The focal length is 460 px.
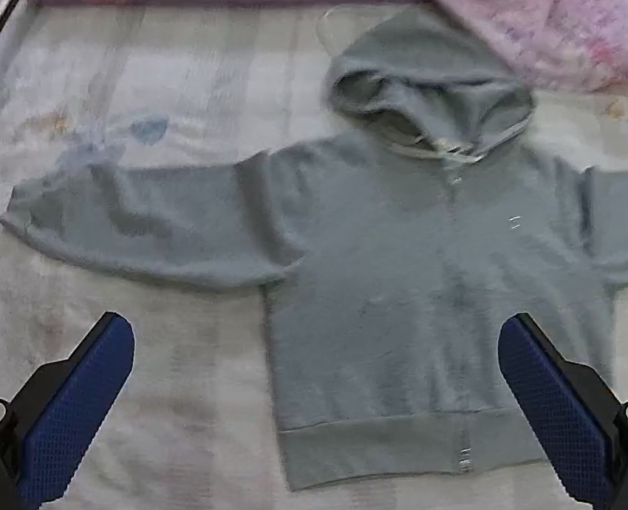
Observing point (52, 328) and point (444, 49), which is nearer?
point (52, 328)

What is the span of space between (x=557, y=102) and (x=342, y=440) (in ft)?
2.073

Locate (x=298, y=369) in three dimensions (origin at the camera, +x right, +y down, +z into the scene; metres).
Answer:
(-0.018, 0.137, 0.529)

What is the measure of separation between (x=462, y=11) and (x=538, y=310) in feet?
1.691

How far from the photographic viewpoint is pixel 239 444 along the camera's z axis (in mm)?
502

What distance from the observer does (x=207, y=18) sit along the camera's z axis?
71.0 cm

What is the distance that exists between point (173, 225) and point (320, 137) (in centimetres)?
24.3

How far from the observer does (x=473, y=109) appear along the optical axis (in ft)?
2.009

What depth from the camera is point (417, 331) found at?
1.784ft

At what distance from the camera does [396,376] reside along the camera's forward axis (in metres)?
0.528

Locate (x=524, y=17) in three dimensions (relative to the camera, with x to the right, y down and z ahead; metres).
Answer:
(0.381, -0.413, 0.660)

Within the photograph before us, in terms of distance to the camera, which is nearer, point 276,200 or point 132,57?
point 276,200

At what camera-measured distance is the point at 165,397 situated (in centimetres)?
51.6

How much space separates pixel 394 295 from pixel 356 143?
8.77 inches

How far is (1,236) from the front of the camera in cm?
55.6

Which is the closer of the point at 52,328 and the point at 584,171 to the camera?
the point at 52,328

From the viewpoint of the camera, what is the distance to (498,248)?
22.72 inches

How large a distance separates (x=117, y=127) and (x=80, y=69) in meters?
0.172

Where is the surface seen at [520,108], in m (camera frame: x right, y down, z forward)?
(0.324, -0.221, 0.624)

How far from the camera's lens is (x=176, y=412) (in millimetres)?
512

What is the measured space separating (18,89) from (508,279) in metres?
0.865
